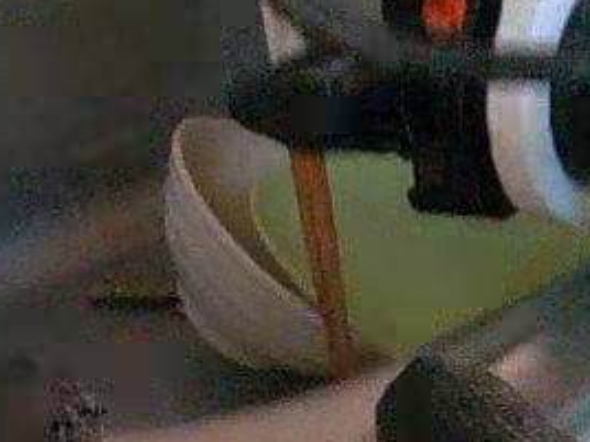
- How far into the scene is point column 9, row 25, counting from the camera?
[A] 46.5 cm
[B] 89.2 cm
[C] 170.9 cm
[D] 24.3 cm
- A
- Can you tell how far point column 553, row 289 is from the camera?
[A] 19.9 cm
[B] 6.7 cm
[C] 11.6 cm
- A
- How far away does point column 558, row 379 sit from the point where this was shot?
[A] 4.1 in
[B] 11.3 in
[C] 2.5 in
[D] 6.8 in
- D
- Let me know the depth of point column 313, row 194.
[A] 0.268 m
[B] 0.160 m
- A
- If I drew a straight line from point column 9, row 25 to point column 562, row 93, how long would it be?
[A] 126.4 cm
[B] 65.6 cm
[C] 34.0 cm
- C
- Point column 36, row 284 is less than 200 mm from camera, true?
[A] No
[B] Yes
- A
